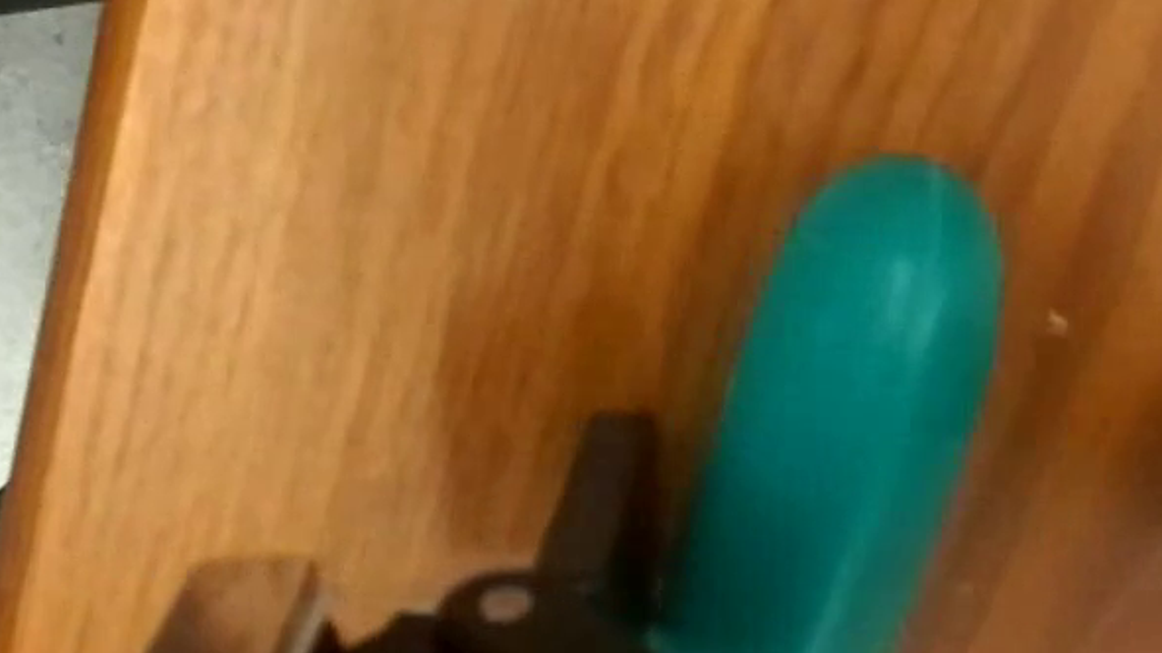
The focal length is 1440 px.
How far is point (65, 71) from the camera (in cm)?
108.1
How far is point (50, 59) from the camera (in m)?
1.07
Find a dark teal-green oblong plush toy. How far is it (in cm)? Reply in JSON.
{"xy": [860, 382], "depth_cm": 14.3}
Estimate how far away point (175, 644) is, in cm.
11.1
